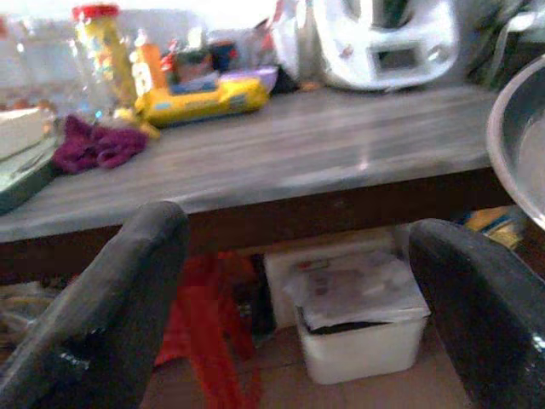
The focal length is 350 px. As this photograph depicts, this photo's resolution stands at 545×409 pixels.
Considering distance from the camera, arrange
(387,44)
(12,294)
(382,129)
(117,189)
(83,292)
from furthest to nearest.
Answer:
(12,294)
(387,44)
(382,129)
(117,189)
(83,292)

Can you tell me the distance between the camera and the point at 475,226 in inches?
31.68

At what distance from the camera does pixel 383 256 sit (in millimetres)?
923

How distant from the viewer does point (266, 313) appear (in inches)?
41.22

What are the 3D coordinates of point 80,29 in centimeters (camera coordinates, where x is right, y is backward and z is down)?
(-42.5, -74.6, -38.3)

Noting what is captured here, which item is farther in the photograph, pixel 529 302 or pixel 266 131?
pixel 266 131

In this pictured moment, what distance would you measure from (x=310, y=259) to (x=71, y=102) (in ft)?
2.341

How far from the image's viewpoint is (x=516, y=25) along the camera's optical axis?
0.759 m

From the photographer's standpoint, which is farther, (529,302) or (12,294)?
(12,294)

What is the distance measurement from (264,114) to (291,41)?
29.9 cm

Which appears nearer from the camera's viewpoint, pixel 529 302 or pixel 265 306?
pixel 529 302

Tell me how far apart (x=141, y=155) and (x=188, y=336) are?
0.317 meters

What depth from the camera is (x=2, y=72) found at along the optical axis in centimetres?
79.6

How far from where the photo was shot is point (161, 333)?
83mm

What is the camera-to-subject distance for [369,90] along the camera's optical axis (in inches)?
28.83

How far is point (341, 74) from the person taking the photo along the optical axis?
0.703 metres

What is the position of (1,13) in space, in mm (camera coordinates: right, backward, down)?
(-591, -742, -414)

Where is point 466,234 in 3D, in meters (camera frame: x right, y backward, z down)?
(0.047, -0.084, 0.007)

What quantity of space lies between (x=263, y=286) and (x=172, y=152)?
23.90 inches

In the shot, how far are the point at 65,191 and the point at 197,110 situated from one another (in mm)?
291

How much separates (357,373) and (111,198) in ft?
2.475

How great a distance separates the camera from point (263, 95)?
0.657 m

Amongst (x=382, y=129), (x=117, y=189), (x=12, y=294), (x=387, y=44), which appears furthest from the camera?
(x=12, y=294)
